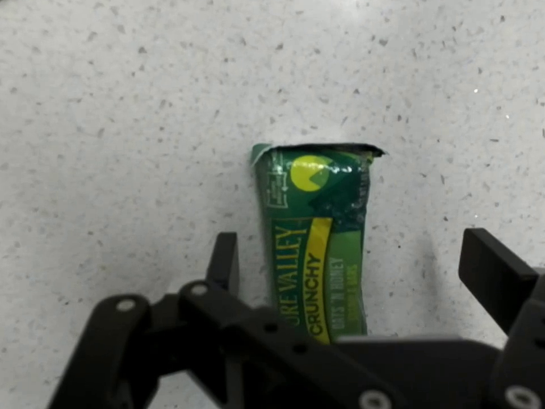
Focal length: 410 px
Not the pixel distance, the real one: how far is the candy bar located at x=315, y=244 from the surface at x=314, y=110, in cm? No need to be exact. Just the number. 6
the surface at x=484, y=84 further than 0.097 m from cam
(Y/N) Y.
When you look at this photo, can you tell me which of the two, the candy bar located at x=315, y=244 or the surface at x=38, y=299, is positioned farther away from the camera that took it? surface at x=38, y=299
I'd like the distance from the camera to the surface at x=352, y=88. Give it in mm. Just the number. 170
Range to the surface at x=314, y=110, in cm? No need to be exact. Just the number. 17
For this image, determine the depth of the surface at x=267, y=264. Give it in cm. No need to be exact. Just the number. 18
